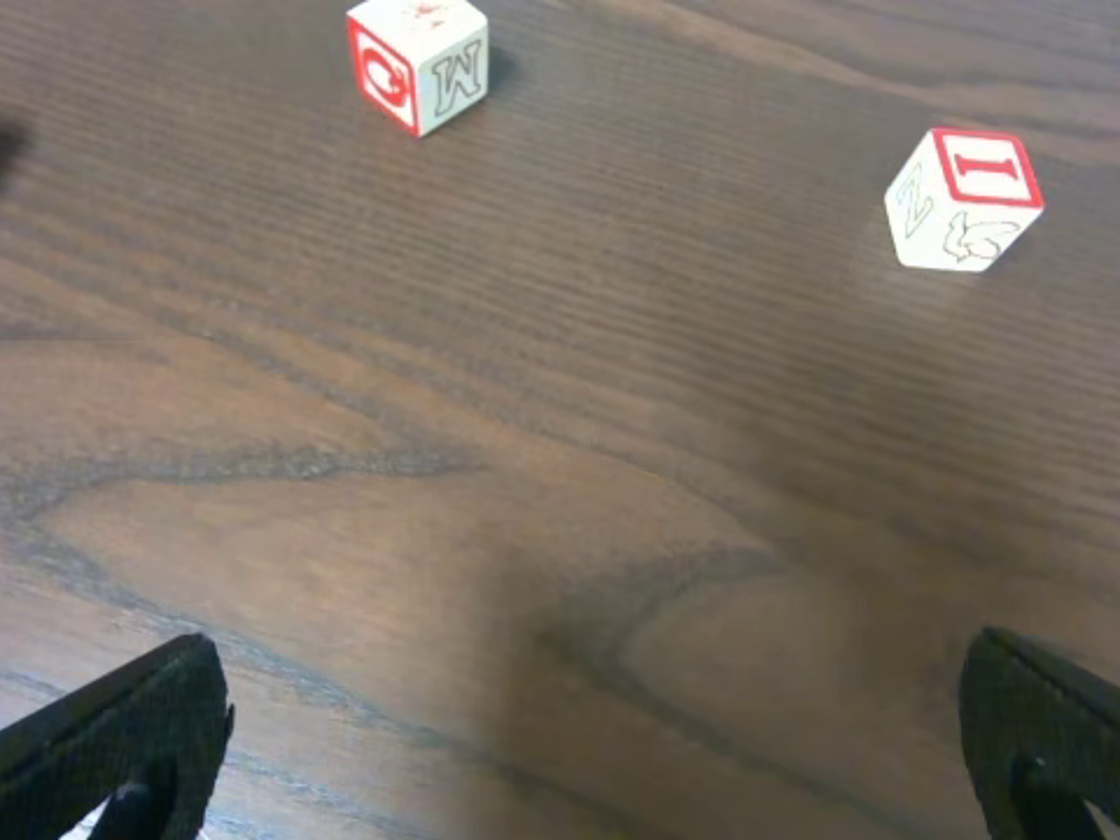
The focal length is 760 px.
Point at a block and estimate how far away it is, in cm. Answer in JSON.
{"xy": [964, 199], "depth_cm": 21.3}
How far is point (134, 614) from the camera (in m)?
0.171
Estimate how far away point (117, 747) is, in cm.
7.7
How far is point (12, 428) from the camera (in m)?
0.186
